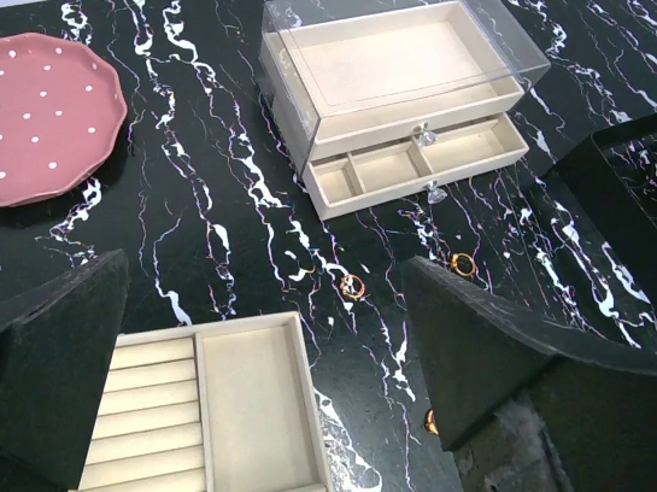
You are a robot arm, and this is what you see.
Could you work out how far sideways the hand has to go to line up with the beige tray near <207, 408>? My estimate is 4.8 centimeters left.
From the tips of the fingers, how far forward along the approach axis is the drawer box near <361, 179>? 22.5 centimeters.
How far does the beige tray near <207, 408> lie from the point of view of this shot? Close to 35.6 centimeters.
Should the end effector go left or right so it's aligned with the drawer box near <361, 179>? Pretty sure it's right.
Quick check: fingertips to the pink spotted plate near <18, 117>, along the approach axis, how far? The pink spotted plate is 27.1 centimeters ahead.
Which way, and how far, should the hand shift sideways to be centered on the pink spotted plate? 24.4 centimeters left.
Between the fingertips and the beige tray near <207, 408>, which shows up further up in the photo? The fingertips are further up in the photo.
